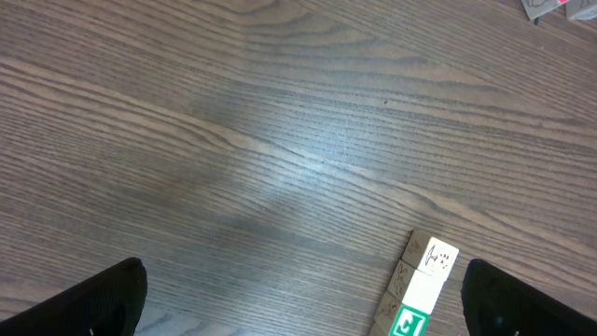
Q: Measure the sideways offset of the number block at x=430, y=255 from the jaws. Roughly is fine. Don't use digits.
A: right by eleven centimetres
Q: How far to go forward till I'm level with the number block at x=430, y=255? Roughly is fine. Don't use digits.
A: thirteen centimetres
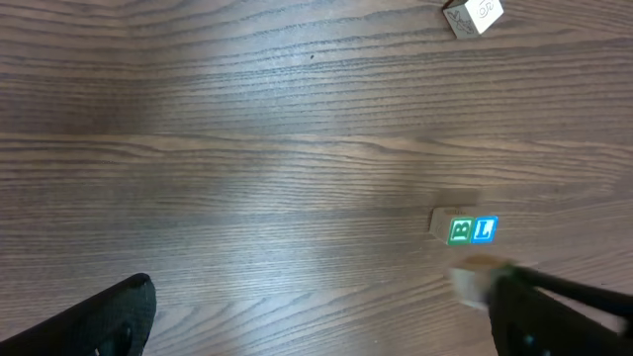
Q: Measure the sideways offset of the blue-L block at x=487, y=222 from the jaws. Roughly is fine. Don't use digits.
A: right by eighteen centimetres
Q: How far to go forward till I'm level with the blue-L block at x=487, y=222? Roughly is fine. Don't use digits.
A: twenty-one centimetres
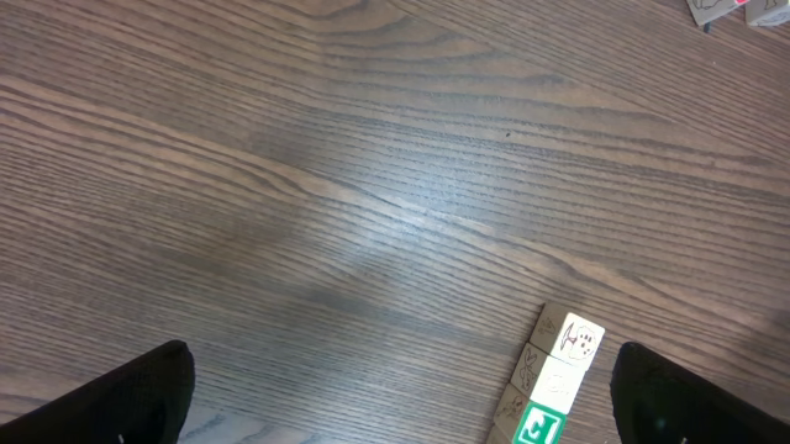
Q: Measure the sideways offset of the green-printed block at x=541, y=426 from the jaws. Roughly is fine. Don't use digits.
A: right by nine centimetres
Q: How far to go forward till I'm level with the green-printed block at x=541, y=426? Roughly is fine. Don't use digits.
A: ten centimetres
